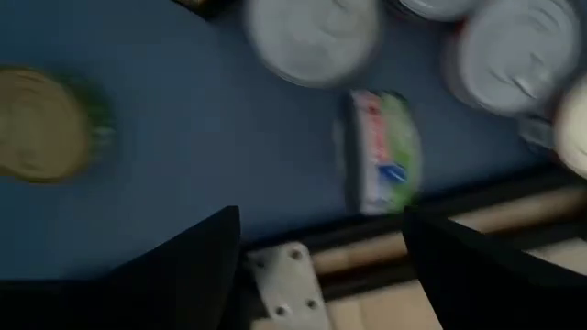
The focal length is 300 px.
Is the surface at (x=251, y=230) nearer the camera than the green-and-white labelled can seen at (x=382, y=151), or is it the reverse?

The green-and-white labelled can seen at (x=382, y=151) is closer.

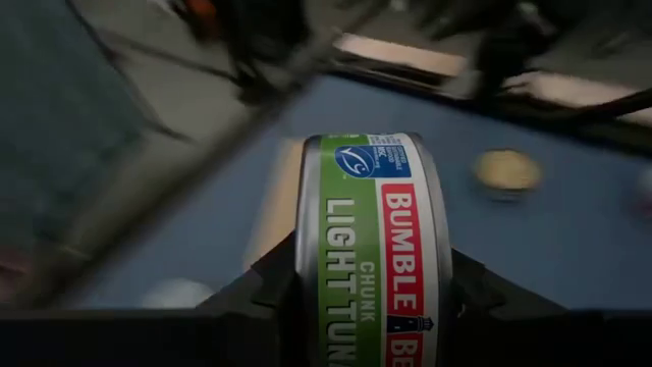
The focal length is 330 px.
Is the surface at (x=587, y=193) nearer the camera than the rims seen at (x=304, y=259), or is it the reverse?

The rims seen at (x=304, y=259) is closer.

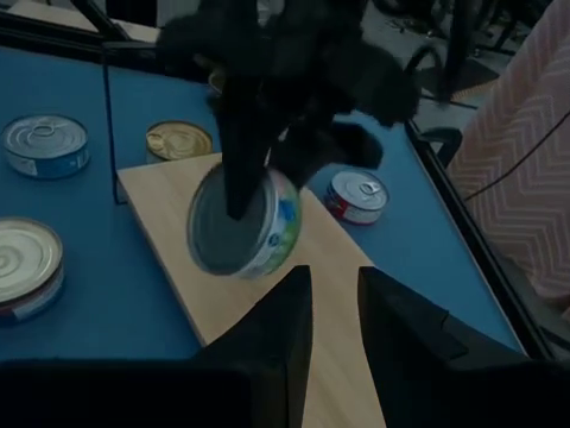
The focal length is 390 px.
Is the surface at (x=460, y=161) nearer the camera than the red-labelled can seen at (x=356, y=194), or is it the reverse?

The red-labelled can seen at (x=356, y=194) is closer.

